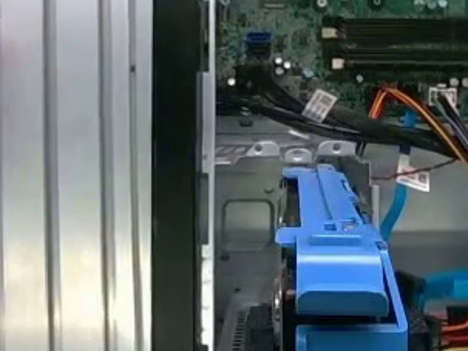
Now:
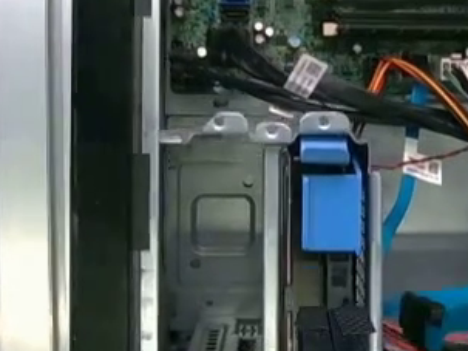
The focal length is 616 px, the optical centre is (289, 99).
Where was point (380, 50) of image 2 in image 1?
[379, 80]
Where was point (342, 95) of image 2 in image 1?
[348, 120]
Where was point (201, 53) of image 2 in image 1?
[231, 82]
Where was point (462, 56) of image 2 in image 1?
[447, 85]
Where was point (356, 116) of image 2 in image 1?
[358, 137]
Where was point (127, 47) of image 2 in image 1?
[192, 94]
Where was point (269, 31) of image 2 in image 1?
[287, 64]
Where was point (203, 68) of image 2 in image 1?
[234, 97]
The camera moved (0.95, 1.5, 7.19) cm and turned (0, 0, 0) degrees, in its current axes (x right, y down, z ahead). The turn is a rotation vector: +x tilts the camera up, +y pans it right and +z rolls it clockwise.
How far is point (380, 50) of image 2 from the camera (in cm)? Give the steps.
Match in image 1: (379, 80)
Lens distortion: small
Corrected for the turn = (379, 80) rotated by (0, 0, 0) degrees = (379, 80)
Parallax in y = 80 - 50 = 30 px
Pixels from centre = 80 - 99 = -19 px
Depth = (focal length * move down - pixels from centre * move ahead) / parallax = (616 * 1.5 - (-19) * 7.19) / 30 = (924 - (-136.61)) / 30 = 1060.61 / 30 = 35.4 cm
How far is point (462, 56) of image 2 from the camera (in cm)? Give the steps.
Match in image 1: (447, 85)
Lens distortion: small
Corrected for the turn = (447, 85) rotated by (0, 0, 0) degrees = (447, 85)
Parallax in y = 85 - 56 = 29 px
Pixels from centre = 85 - 99 = -14 px
Depth = (focal length * move down - pixels from centre * move ahead) / parallax = (616 * 1.5 - (-14) * 7.19) / 29 = (924 - (-100.66)) / 29 = 1024.66 / 29 = 35.3 cm
